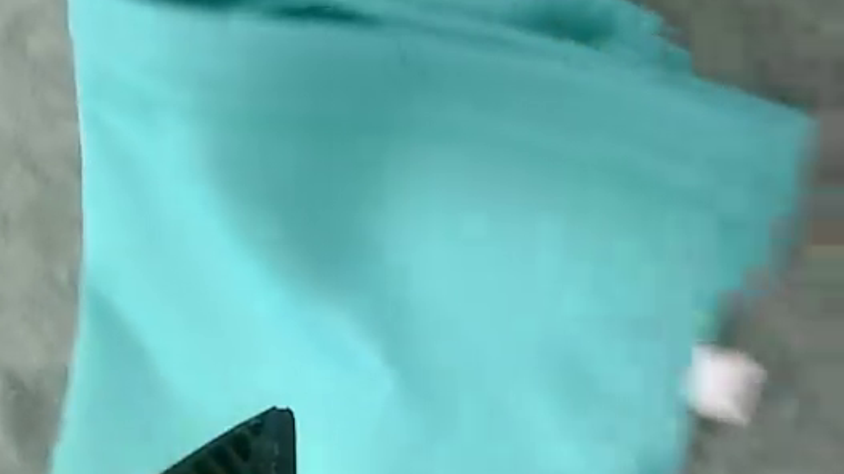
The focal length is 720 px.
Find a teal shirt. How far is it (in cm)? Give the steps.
Pixel: (430, 285)
Endpoints: (84, 239), (759, 383)
Span in pixels = √((759 − 84)² + (383 − 239)²) = 690 px
Real span ≈ 17.1 cm
Distance = focal length × real span ÷ span in pixels = 720 × 17.1 ÷ 690 = 17.8 cm
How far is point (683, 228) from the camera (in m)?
0.163
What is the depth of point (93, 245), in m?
0.190
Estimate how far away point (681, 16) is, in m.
0.155
